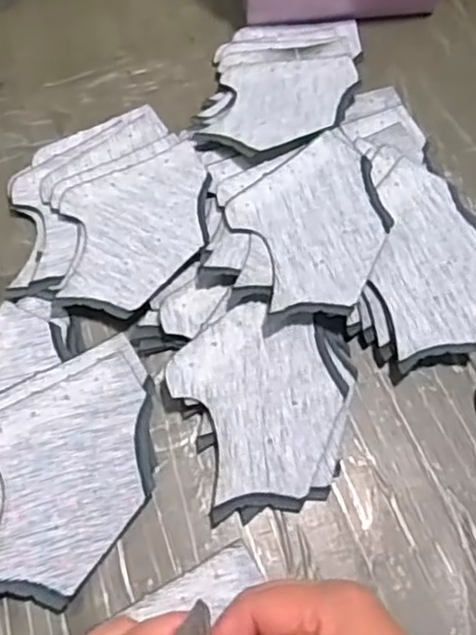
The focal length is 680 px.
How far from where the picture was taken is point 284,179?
0.474m

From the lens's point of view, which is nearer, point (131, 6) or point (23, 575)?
point (23, 575)

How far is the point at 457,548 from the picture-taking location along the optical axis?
40.5 centimetres

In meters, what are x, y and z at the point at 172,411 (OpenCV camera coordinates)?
(-0.041, 0.057, 0.427)

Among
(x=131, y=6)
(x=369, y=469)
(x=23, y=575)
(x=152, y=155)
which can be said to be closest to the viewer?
(x=23, y=575)

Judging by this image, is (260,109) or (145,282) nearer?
(145,282)

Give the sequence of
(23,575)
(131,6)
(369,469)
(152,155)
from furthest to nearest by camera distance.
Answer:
(131,6), (152,155), (369,469), (23,575)

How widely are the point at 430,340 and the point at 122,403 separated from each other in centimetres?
19.6

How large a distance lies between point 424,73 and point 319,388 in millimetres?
289

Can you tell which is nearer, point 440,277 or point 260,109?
point 440,277

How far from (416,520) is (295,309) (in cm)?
13.8

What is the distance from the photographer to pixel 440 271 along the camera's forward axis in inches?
18.05

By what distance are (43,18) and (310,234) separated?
32.1 cm

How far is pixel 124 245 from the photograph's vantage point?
458mm

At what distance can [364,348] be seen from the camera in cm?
45.1

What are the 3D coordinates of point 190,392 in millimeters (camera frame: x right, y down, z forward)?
(-30, 45, 418)

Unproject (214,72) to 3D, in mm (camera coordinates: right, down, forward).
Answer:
(-19, -201, 540)

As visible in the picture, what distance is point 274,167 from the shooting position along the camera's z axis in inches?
18.89

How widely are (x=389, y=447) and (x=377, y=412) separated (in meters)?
0.022

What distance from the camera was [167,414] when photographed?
426 mm

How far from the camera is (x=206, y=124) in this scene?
0.501 metres

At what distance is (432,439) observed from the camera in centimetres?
43.2

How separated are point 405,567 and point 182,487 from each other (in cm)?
13.0
